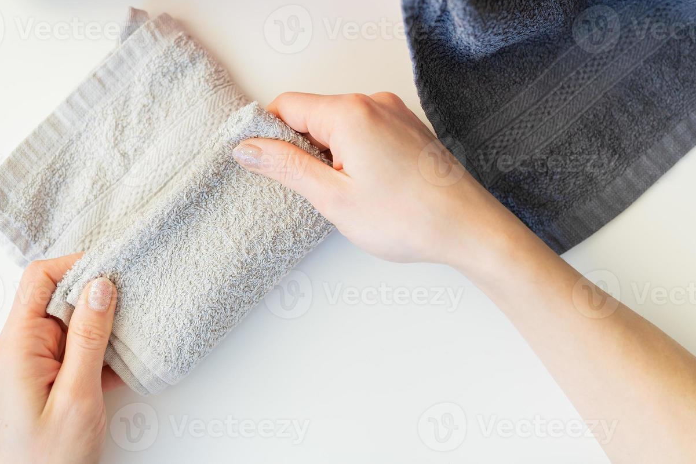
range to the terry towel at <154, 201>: 44.3 cm
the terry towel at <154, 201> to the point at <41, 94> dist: 12.3 cm
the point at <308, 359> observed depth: 46.9 cm
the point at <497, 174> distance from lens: 46.1 cm
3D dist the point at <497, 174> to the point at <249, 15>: 18.4 cm
